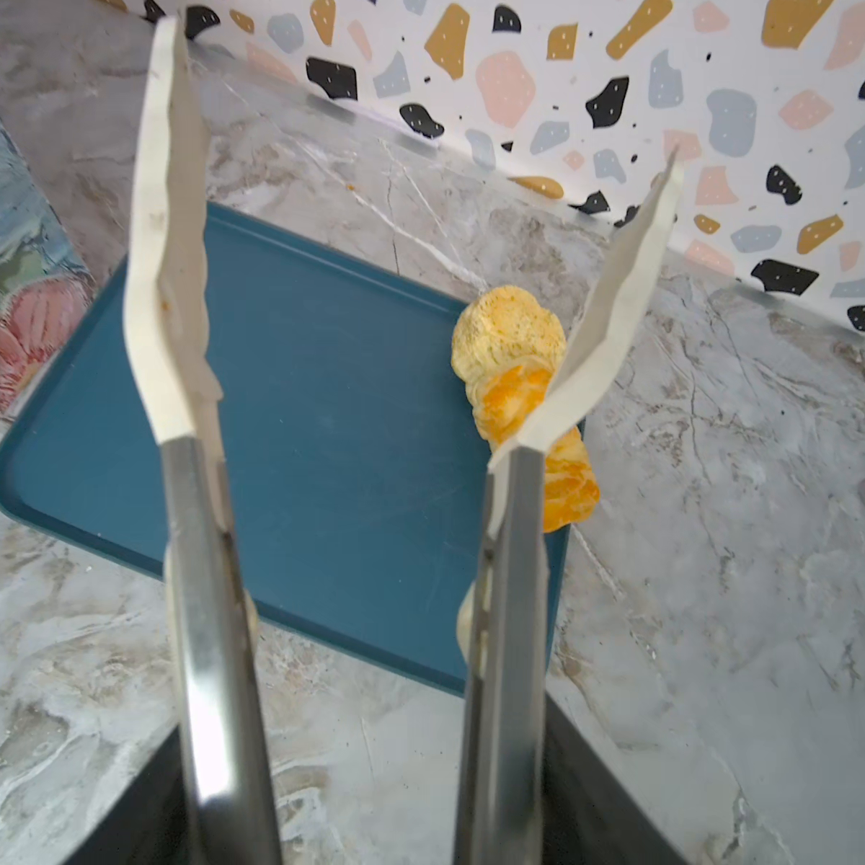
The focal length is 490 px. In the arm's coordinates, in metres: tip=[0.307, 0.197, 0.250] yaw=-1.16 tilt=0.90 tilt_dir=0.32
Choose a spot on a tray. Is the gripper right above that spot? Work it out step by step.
Tray: pixel (357, 455)
Spot straight below the gripper: (326, 679)
Error right in the picture ~ 0.018 m
Error up in the picture ~ 0.137 m
Picture right, in the arm's axes = (cos(yaw), sin(yaw)) = (cos(-1.16), sin(-1.16)) = (0.399, -0.917)
Picture up, in the arm's axes = (-sin(yaw), cos(yaw)) = (0.917, 0.399)
Move = error right * picture right + error up * picture up = 0.018 * (0.399, -0.917) + 0.137 * (0.917, 0.399) = (0.133, 0.038) m
Goal = tip + move = (0.307, 0.197) + (0.133, 0.038) = (0.440, 0.235) m
Length of the move = sqrt(0.133**2 + 0.038**2) = 0.138 m
Lined up (within 0.02 m)? 0.138 >= 0.02, so no
